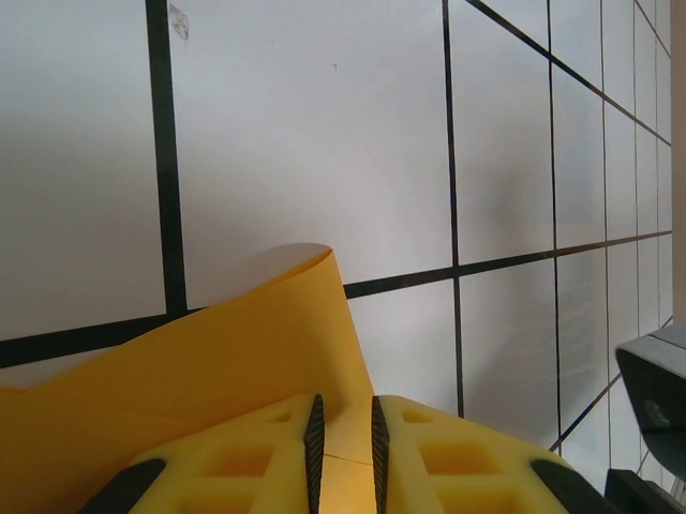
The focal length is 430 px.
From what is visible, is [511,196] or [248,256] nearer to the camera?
[248,256]

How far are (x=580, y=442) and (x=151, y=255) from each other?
0.270 metres

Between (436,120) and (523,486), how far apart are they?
0.114 meters

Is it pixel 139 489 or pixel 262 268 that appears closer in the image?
pixel 139 489

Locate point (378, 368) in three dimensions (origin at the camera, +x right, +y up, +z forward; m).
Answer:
(0.011, -0.031, 0.120)

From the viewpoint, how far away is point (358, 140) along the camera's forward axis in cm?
11.4

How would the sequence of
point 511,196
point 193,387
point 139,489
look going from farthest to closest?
point 511,196, point 193,387, point 139,489

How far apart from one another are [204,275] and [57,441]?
0.035 metres

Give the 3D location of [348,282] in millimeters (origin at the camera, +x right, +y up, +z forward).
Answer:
(2, -6, 111)

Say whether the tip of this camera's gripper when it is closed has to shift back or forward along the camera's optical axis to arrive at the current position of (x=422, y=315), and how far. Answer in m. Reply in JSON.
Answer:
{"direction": "forward", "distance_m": 0.041}

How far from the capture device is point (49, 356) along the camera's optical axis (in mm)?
65

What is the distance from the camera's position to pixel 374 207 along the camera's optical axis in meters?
0.118

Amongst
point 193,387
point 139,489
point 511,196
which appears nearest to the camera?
point 139,489

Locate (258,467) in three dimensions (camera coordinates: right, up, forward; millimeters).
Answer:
(-14, -35, 72)

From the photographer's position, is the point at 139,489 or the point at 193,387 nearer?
the point at 139,489

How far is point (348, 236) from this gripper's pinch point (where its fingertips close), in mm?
44

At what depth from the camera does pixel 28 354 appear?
63mm

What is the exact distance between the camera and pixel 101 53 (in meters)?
0.070

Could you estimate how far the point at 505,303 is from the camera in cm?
17.7

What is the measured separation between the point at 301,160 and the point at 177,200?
32mm

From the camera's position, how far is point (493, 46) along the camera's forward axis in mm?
169

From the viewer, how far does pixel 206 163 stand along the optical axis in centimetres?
8.3

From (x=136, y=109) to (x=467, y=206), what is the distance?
0.116 meters

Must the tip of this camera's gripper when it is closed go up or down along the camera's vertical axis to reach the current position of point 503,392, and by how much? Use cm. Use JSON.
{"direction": "down", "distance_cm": 2.1}

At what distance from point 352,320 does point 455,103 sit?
8.9cm

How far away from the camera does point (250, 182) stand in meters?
0.090

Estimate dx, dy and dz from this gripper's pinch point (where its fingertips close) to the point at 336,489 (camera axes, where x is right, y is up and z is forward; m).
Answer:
(-0.003, -0.022, 0.010)
